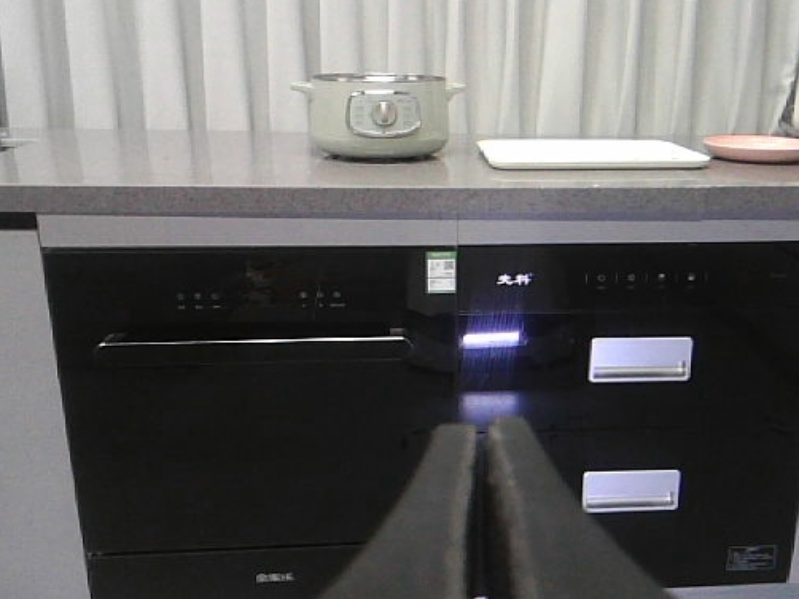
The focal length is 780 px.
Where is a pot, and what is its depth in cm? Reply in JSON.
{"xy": [385, 117], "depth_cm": 127.5}
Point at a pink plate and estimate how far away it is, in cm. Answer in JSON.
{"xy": [750, 148], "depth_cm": 134.9}
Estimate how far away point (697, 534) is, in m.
1.361
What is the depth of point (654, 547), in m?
1.361
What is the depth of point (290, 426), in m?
1.221
